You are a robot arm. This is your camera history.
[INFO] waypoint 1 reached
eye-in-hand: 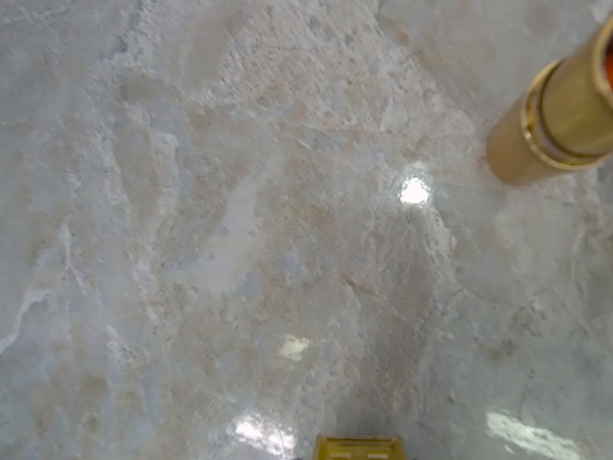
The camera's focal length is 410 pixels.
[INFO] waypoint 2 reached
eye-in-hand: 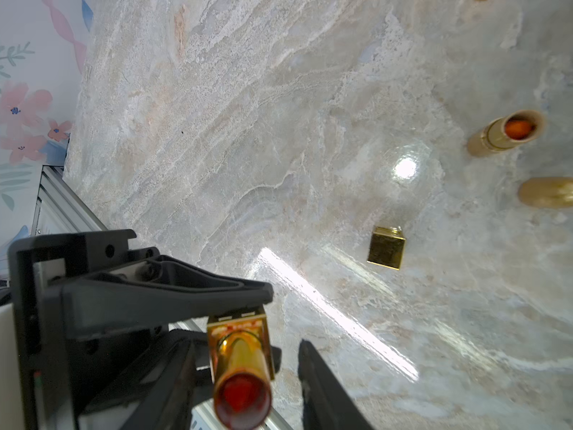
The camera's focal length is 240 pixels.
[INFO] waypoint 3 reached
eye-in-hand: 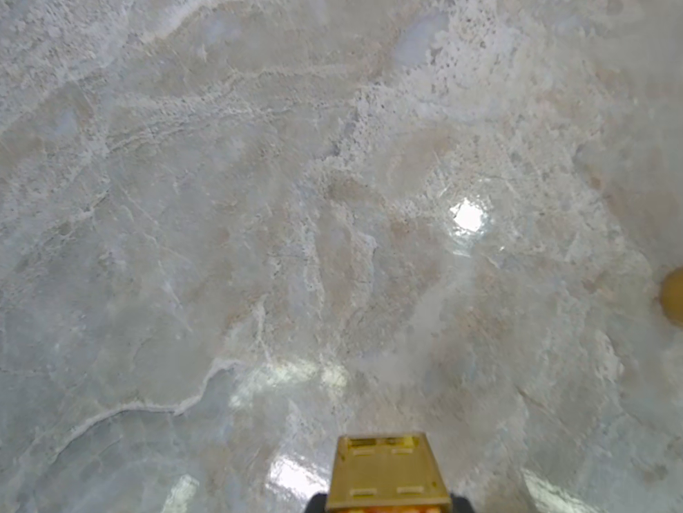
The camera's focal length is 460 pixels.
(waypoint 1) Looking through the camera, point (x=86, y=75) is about 133 mm away.
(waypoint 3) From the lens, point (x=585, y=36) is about 135 mm away.
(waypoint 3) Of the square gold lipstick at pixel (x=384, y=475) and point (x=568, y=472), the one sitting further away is point (x=568, y=472).
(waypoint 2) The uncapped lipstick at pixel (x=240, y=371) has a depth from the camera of 63 mm.
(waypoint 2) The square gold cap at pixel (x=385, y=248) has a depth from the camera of 218 mm.
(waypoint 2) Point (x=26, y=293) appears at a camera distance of 80 mm.
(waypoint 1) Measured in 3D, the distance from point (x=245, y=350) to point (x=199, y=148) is 56 mm.
